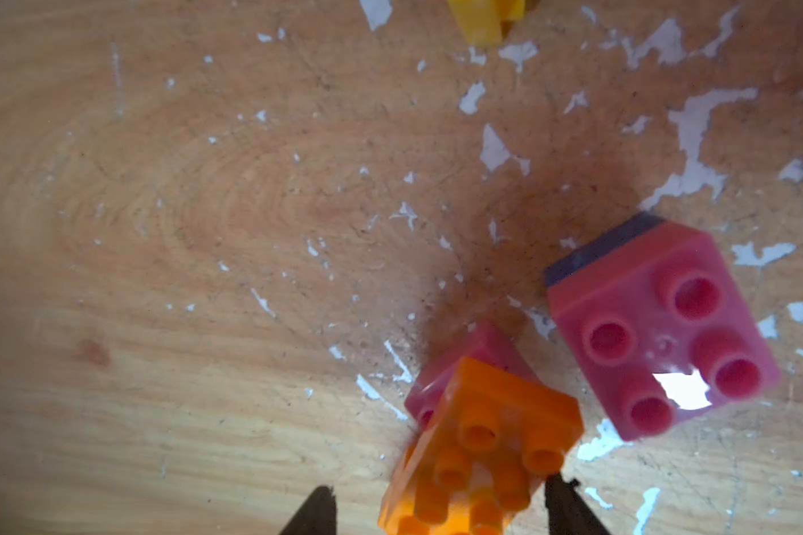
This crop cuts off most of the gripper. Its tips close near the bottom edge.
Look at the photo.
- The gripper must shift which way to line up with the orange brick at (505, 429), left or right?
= right
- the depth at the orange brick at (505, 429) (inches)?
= 3.4
